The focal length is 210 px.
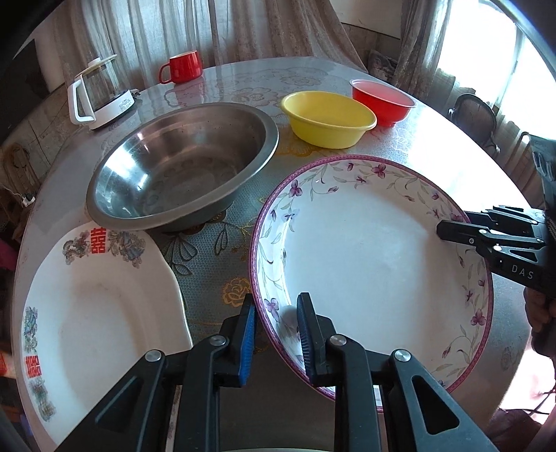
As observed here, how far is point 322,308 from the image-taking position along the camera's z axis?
0.423 ft

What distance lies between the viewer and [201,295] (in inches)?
5.46

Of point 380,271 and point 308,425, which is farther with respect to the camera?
point 380,271

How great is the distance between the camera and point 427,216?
0.549ft

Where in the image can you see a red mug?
[182,68]

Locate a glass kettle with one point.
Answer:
(101,94)

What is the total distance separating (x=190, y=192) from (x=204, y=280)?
0.09m

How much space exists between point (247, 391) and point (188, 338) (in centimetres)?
5.3

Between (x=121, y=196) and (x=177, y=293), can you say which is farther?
(x=121, y=196)

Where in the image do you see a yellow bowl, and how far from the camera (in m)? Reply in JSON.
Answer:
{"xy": [327, 115], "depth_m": 0.251}

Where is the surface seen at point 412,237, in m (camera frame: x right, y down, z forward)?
(0.117, -0.005, 0.158)

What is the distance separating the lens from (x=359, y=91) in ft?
0.77

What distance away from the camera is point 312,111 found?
9.73 inches

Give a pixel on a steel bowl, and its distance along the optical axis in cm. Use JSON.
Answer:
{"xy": [181, 167], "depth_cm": 20.3}

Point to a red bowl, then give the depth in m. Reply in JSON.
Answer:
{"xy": [382, 101], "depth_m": 0.221}

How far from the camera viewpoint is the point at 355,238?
0.16 m

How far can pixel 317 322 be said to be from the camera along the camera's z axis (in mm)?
87

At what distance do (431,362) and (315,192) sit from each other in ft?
0.54

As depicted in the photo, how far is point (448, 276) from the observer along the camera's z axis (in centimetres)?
13.6

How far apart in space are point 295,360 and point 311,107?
0.28 m

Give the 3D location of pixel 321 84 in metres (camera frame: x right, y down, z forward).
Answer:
(0.099, -0.347, 0.366)

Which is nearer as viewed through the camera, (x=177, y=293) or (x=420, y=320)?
(x=177, y=293)
